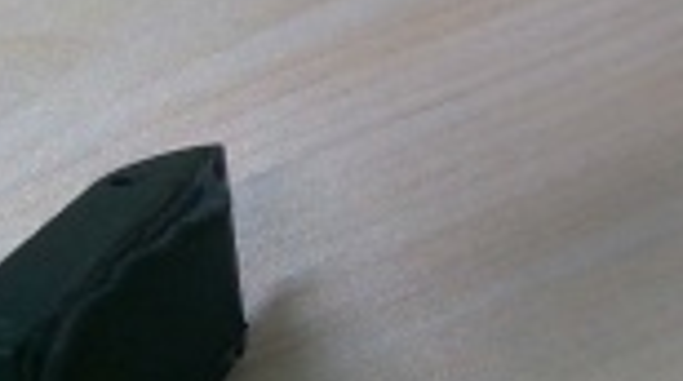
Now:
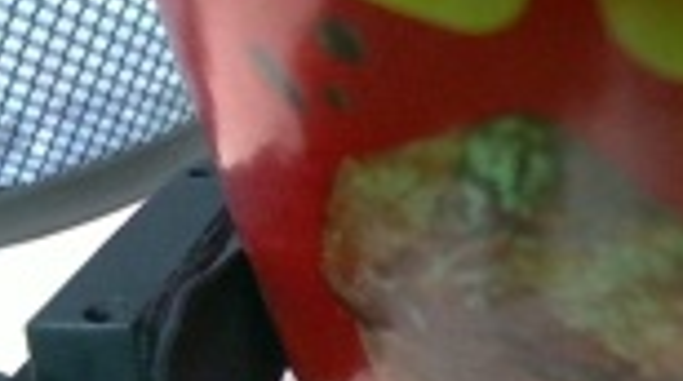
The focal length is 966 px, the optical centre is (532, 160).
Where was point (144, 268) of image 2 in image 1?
on the gripper
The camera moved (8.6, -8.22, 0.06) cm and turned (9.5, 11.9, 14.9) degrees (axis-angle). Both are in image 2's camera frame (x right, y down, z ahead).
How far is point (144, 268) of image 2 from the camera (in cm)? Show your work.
Match in image 1: it moves with the camera, so can't triangulate
Depth by eye ≈ 7.6 cm
